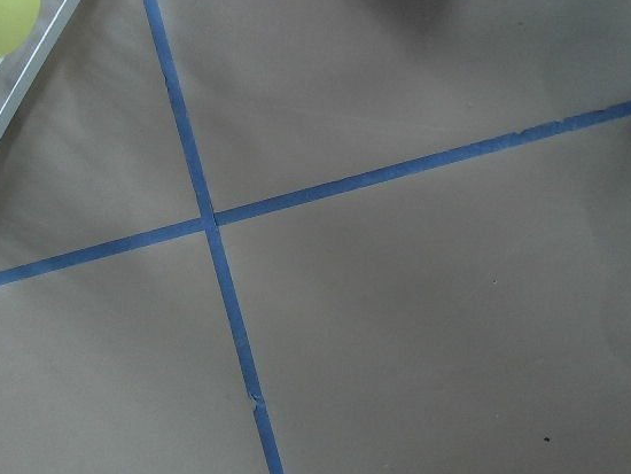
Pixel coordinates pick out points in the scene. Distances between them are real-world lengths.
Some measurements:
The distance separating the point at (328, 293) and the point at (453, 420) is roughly 12.6 centimetres.
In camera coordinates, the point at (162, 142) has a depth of 37.9 centimetres.
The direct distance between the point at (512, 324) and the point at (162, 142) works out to 28.0 centimetres.
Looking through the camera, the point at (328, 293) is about 38.1 centimetres away.
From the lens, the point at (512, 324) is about 38.2 centimetres away.
